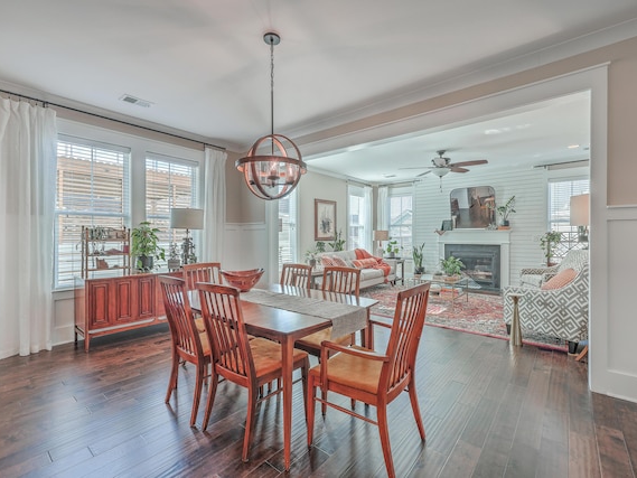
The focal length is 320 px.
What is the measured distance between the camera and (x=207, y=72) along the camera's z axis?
3.13m

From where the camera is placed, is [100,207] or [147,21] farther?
[100,207]

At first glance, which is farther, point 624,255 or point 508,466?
point 624,255

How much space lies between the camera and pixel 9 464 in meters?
1.85

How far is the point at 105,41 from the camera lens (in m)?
2.64

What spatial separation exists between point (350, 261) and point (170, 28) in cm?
574

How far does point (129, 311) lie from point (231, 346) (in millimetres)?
2641

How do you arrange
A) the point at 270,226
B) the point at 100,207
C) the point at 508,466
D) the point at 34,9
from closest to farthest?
the point at 508,466 < the point at 34,9 < the point at 100,207 < the point at 270,226

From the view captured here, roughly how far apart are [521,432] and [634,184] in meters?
2.06

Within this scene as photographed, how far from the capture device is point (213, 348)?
2.13 m

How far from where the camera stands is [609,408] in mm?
2408

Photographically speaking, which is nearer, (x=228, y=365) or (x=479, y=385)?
(x=228, y=365)

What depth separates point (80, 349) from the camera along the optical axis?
3689 millimetres

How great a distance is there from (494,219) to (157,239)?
22.6 feet

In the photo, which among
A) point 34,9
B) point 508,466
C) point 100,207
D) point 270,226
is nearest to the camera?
point 508,466

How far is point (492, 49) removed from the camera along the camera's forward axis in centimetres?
278

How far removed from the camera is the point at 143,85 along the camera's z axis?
3421 millimetres

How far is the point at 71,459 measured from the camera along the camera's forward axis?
1895 millimetres

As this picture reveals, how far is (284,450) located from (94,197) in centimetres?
397

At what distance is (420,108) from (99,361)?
172 inches

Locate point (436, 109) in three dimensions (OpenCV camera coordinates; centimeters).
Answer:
(126, -139, 345)

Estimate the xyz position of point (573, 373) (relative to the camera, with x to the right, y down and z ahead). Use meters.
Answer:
(2.37, 1.25, 3.00)

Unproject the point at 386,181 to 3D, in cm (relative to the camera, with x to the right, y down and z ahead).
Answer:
(193, -162, 915)
